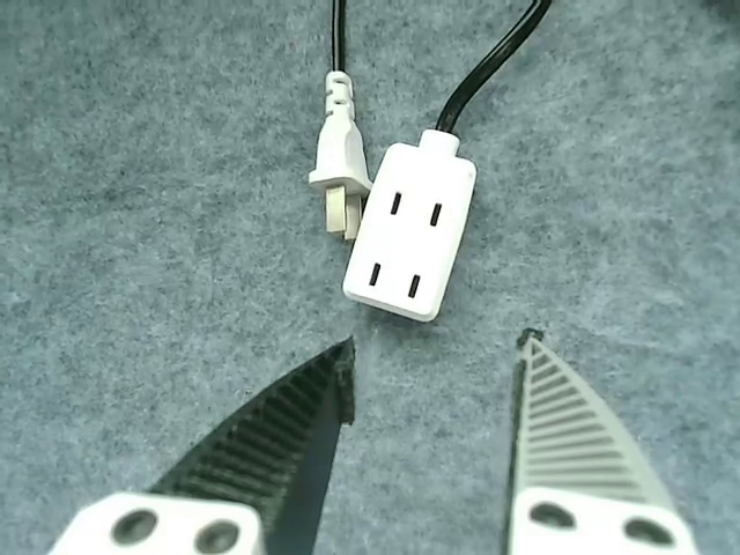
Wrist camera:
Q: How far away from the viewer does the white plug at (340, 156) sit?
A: The distance between the lens and the white plug at (340, 156) is 15.4 centimeters.
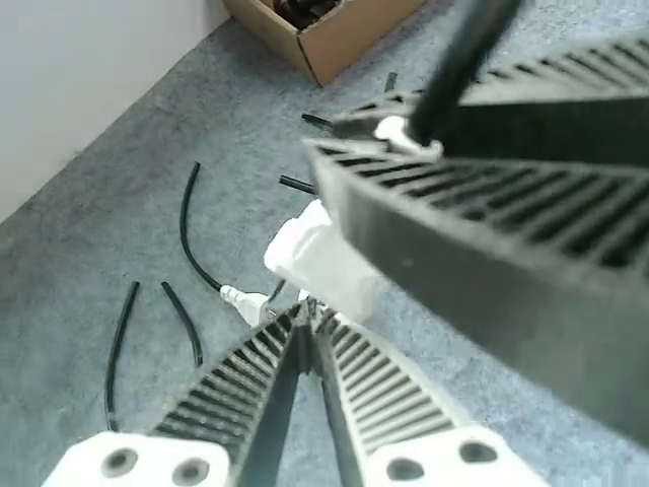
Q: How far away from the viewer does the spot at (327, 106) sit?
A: The distance between the lens and the spot at (327, 106) is 33.7 centimeters.
